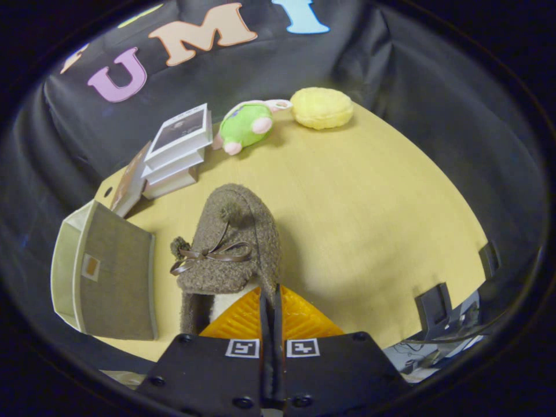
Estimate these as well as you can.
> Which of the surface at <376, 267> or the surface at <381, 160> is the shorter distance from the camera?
the surface at <376, 267>
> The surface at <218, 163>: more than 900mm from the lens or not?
no
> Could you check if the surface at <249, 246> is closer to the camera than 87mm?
no
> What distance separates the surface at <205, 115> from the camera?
431mm
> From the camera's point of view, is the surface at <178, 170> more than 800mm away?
no
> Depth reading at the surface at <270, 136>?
471mm
